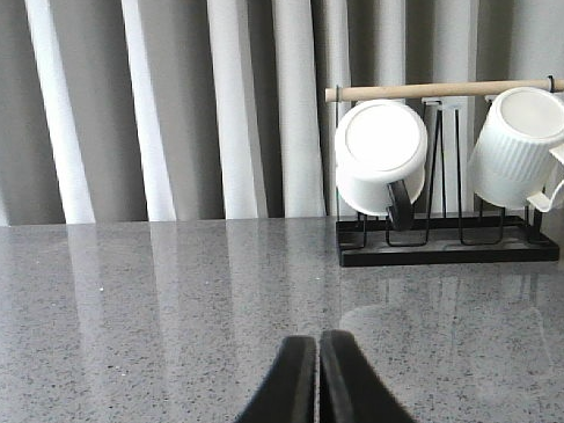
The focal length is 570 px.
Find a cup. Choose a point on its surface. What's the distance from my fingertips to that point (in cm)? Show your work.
Where the fingertips would meet: at (324, 394), depth ≈ 11.6 cm
Cup: at (528, 124), depth ≈ 53.1 cm
Ahead = object depth − fingertip depth = 53.1 − 11.6 = 41.5 cm
Right of the fingertips ≈ 18.7 cm
Down from the fingertips ≈ -13.2 cm
Distance = √(ahead² + right² + down²) = √(41.5² + 18.7² + (-13.2)²) = 47.4 cm
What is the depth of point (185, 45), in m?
0.752
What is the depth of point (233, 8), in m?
0.711
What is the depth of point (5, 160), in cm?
78.0
